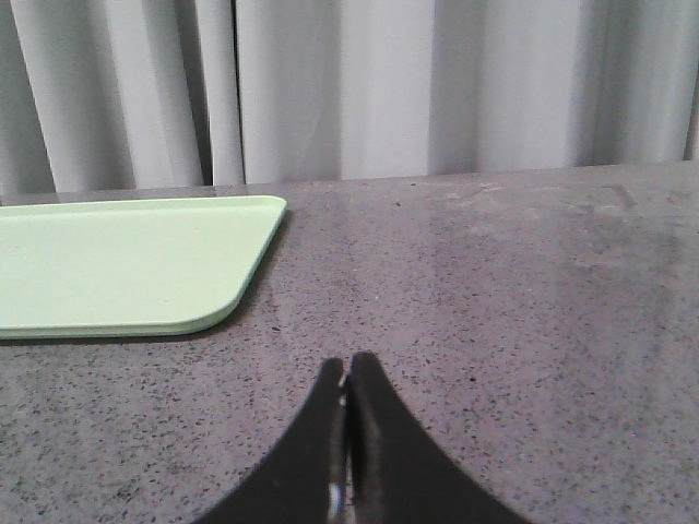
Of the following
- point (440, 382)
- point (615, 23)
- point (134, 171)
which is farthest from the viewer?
point (134, 171)

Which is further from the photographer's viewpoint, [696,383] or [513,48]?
[513,48]

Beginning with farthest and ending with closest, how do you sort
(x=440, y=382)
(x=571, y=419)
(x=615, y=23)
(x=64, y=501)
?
(x=615, y=23), (x=440, y=382), (x=571, y=419), (x=64, y=501)

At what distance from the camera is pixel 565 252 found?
0.413 m

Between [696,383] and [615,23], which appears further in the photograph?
[615,23]

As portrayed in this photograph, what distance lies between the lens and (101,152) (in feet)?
2.291

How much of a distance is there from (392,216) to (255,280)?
172 mm

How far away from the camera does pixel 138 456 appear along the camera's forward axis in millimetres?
238

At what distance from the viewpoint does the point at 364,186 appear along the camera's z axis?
0.629 meters

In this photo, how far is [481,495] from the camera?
0.066 metres

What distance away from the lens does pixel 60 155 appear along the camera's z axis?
0.684 m

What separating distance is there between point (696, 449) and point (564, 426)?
0.050 metres

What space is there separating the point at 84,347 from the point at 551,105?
1.794ft

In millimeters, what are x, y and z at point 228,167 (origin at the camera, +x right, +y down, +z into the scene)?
(-147, -102, 674)

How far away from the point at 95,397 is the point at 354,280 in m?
0.184

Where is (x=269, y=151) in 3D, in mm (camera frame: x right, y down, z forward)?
(-95, -121, 664)

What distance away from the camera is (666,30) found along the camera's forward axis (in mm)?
589

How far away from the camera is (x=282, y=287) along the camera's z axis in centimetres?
38.8

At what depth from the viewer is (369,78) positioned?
2.063 feet

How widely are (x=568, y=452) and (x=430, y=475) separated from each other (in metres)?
0.182

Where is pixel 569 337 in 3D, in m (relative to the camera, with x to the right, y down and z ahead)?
(0.125, 0.050, 0.303)

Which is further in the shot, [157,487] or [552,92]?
[552,92]

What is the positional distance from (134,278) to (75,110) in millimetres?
362
